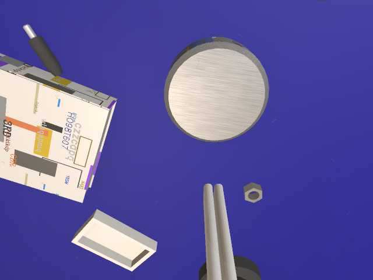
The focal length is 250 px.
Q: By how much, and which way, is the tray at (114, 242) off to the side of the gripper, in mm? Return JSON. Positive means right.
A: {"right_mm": -113}
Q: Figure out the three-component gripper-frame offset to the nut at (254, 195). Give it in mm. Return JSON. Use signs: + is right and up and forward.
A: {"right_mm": 63, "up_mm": -120, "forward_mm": 132}
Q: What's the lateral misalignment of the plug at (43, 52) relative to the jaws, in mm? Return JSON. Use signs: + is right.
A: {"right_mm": -135}
